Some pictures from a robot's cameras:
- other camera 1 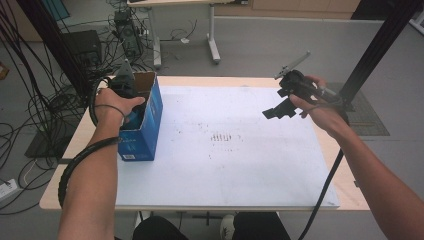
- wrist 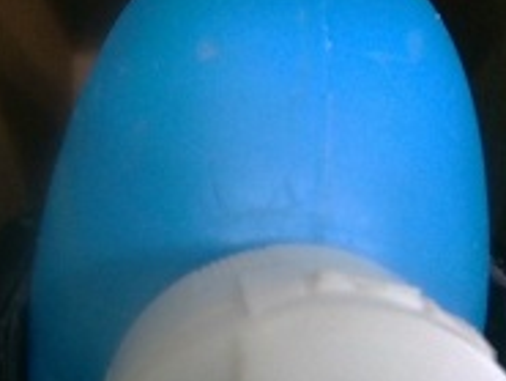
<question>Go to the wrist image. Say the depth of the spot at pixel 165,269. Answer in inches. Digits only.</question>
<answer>2.7</answer>
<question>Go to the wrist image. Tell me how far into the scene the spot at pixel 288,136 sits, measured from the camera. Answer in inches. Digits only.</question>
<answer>2.8</answer>
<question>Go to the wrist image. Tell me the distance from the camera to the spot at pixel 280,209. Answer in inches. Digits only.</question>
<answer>2.7</answer>
